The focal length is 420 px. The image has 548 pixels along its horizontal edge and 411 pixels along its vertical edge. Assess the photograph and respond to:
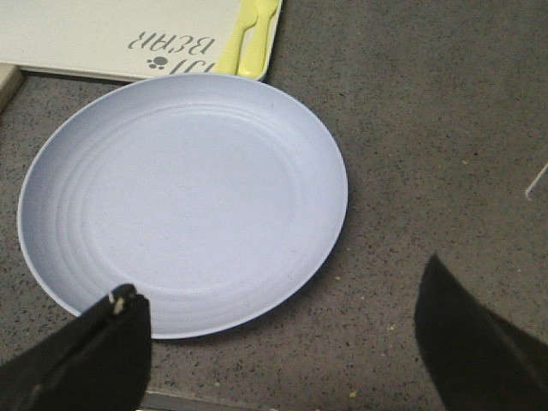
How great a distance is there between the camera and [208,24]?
450mm

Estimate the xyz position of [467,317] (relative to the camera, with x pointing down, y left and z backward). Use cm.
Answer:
(2.5, -4.1, -8.9)

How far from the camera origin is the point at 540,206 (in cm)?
32.5

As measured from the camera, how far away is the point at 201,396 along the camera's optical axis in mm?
247

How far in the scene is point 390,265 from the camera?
0.30 metres

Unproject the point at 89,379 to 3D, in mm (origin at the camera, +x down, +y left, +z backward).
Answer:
(36, 36, -84)

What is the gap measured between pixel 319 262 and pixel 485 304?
0.12 metres

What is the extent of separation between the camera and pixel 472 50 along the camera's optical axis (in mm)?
436

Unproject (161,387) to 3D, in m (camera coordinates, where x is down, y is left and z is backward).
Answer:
(0.113, 0.065, -0.250)

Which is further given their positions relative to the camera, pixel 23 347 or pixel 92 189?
pixel 92 189

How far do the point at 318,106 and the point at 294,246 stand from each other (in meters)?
0.15

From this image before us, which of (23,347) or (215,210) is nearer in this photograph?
(23,347)

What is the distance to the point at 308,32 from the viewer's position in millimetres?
451

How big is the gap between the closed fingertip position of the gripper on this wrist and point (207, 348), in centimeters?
16.5

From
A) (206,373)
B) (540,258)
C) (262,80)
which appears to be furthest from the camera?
(262,80)

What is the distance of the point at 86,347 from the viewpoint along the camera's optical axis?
8.4 centimetres

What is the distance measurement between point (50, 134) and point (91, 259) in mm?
137

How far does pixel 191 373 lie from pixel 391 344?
4.89 inches

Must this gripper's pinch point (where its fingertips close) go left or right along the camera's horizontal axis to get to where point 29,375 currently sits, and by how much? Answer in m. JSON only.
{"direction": "left", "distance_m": 0.044}

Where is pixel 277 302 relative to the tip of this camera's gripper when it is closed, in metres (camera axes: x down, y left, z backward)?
(0.030, -0.001, -0.129)

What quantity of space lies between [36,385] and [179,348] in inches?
8.09

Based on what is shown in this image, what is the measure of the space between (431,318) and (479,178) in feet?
0.89

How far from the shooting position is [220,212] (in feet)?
1.04

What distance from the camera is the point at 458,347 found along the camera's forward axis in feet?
0.30

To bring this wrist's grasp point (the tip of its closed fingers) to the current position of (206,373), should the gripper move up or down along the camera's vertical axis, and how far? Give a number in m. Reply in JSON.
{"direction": "down", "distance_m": 0.075}

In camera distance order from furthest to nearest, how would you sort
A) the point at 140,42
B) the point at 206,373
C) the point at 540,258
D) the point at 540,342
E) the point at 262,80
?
the point at 140,42 → the point at 262,80 → the point at 540,258 → the point at 206,373 → the point at 540,342

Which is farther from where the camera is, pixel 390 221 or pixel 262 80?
pixel 262 80
